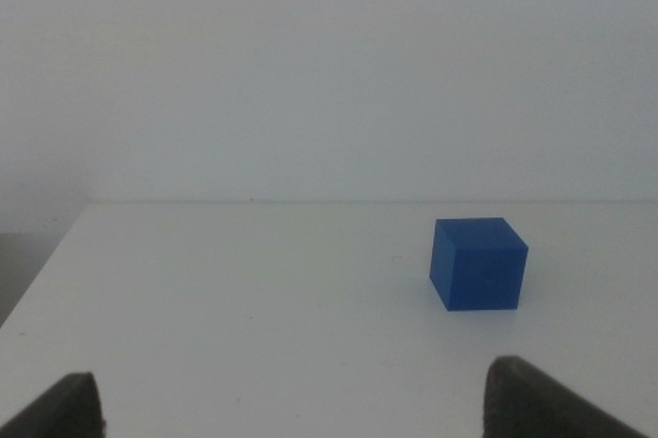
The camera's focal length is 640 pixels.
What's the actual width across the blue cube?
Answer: Roughly 67 mm
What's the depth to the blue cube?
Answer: Roughly 446 mm
